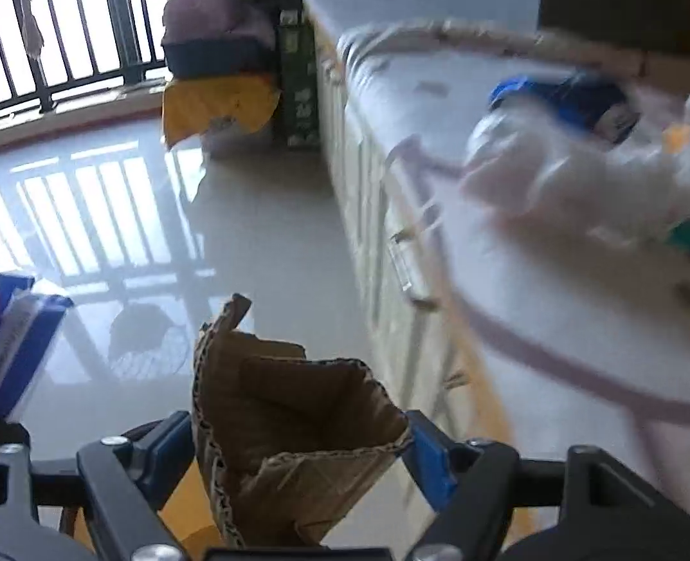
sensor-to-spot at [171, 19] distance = 114.5 centimeters
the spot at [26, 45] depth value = 108.2 centimeters
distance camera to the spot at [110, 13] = 155.0 centimeters
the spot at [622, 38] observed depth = 49.4 centimeters
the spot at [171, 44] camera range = 117.9 centimeters
